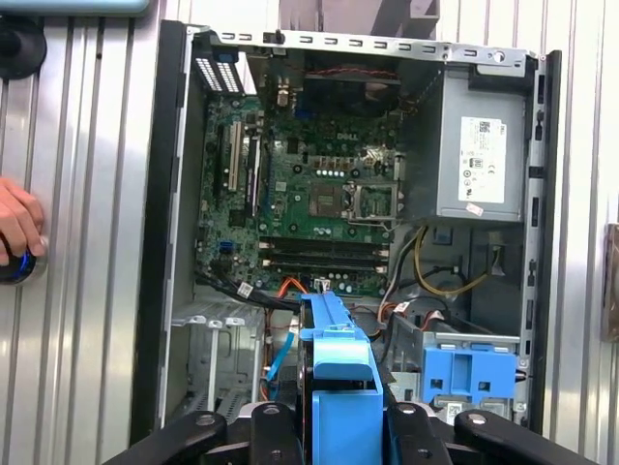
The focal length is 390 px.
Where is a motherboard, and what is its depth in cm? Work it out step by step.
Position in the image: (302, 198)
Opposite edges: (202, 189), (400, 204)
Span in the image = sqrt((400 - 202)^2 + (204 - 189)^2) = 199 px
Real span ≈ 24.6 cm
Depth = focal length * real span / span in the image = 390 * 24.6 / 199 = 48.2 cm
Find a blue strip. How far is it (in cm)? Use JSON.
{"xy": [284, 349], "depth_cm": 43.4}
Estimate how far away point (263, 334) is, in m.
0.422
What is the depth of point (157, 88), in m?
0.330
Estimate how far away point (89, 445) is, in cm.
49.5
